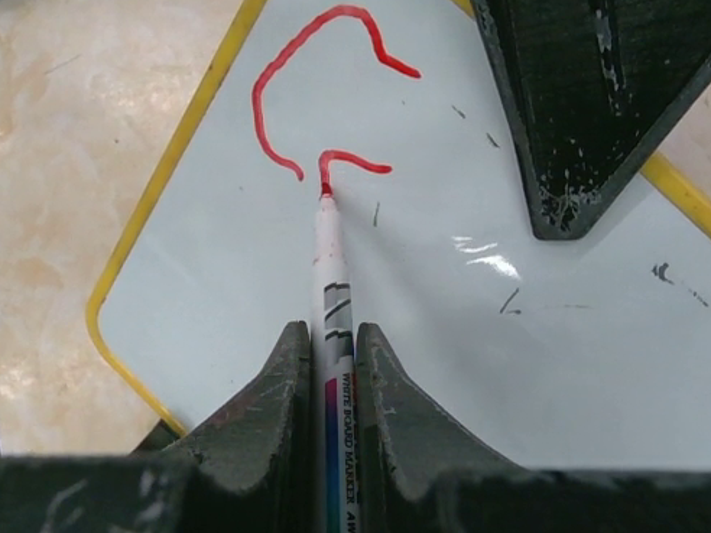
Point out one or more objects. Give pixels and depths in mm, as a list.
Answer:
- whiteboard marker (330, 276): 154 mm

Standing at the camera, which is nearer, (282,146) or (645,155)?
(645,155)

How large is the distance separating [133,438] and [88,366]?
0.040 m

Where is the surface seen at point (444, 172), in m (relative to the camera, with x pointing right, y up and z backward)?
(0.024, 0.025, -0.168)

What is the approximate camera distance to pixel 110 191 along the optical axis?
30.7 cm

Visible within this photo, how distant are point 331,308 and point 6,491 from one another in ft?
0.376

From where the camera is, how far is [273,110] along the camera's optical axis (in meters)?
0.190

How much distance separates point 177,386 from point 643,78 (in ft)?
0.675

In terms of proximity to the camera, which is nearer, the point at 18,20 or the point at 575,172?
the point at 575,172

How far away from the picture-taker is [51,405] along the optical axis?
0.952 feet

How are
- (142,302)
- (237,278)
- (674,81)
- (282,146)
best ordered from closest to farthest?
(674,81)
(282,146)
(237,278)
(142,302)

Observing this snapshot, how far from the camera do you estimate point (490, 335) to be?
17.6 cm

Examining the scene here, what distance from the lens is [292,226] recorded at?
201mm

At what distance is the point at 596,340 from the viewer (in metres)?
0.161

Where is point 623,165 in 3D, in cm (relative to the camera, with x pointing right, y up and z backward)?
(5.8, 2.2, -13.5)

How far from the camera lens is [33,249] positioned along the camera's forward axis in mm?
299

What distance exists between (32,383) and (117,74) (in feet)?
0.515

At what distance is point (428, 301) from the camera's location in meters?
0.184
